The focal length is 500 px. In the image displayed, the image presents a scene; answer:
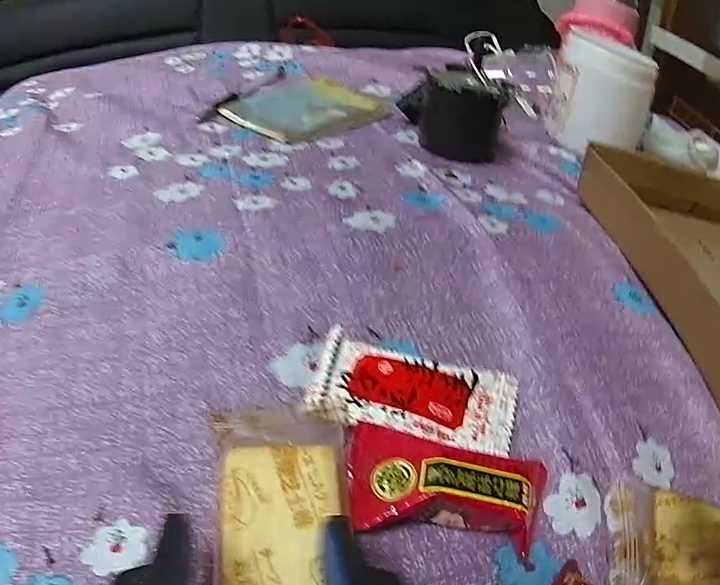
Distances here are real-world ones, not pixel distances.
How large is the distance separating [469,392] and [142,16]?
52.51 inches

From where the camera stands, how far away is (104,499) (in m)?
0.13

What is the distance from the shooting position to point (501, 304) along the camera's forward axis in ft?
0.70

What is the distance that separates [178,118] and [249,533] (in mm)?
327

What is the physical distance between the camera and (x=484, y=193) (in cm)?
29.4

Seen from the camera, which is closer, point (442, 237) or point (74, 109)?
point (442, 237)

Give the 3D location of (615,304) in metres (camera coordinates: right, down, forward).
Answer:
(0.132, 0.000, 0.231)

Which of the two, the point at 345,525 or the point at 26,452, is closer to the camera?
the point at 345,525

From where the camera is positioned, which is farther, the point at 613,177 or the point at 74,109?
the point at 74,109

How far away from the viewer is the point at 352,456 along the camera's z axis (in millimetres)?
146

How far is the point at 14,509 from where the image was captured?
0.380 feet

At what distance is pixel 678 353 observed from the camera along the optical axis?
8.35 inches

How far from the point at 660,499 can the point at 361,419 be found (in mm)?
116

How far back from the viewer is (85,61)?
108.6 cm

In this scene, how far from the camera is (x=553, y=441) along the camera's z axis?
165 millimetres

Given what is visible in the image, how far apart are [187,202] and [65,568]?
0.20m

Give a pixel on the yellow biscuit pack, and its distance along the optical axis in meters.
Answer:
(274, 559), 0.112 meters

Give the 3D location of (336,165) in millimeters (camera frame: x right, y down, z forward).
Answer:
(-12, -80, 304)
